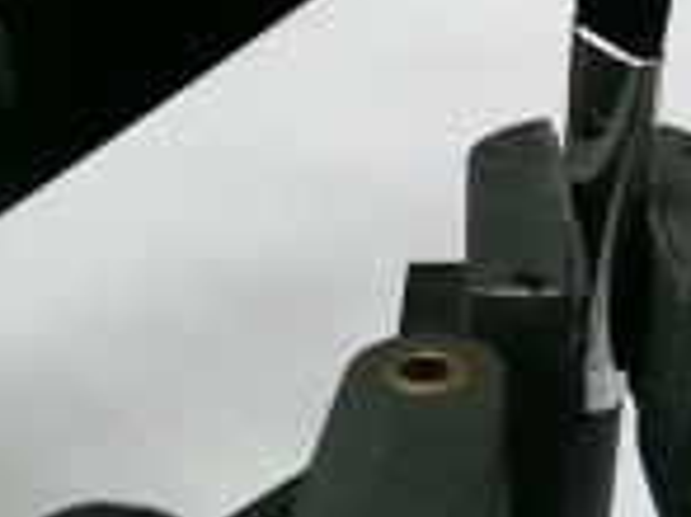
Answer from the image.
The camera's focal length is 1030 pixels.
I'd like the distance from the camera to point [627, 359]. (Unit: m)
0.097 m
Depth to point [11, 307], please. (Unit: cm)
51.6 cm
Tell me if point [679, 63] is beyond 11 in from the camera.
yes
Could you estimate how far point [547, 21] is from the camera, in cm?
51.2 cm
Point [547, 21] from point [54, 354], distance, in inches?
11.1 in
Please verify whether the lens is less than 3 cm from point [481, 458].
no
